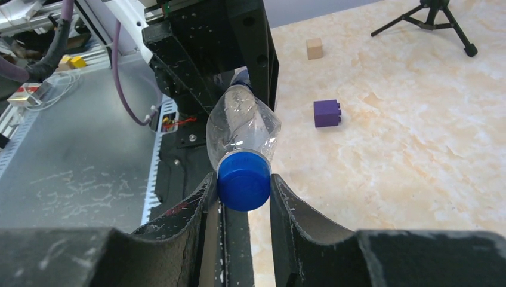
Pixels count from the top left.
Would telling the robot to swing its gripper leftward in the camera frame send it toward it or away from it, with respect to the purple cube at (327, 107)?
away from it
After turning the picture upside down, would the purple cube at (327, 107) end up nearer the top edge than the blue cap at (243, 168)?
no
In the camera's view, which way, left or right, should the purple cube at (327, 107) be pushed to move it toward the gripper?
left
